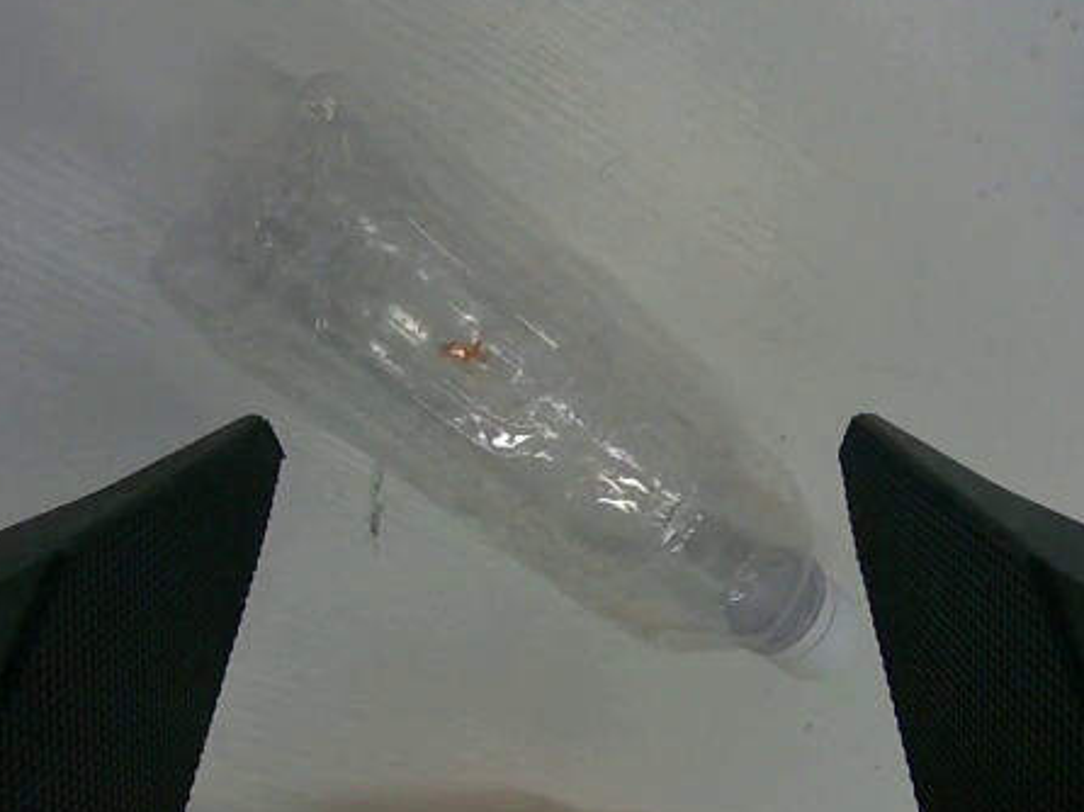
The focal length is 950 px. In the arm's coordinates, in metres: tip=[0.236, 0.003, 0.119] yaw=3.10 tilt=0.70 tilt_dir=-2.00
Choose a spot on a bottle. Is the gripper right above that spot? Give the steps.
Bottle: at (358, 268)
Spot straight below the gripper: (434, 336)
Error right in the picture ≈ -0.019 m
Error up in the picture ≈ 0.018 m
Picture right, in the arm's axes = (cos(yaw), sin(yaw)) = (cos(3.10), sin(3.10)) = (-0.999, 0.042)
Picture up, in the arm's axes = (-sin(yaw), cos(yaw)) = (-0.042, -0.999)
Move = error right * picture right + error up * picture up = -0.019 * (-0.999, 0.042) + 0.018 * (-0.042, -0.999) = (0.018, -0.019) m
Target = tip + move = (0.236, 0.003) + (0.018, -0.019) = (0.254, -0.016) m
Length of the move = sqrt(0.018^2 + (-0.019)^2) = 0.026 m
Lined up (within 0.02 m)? 0.026 >= 0.02, so no
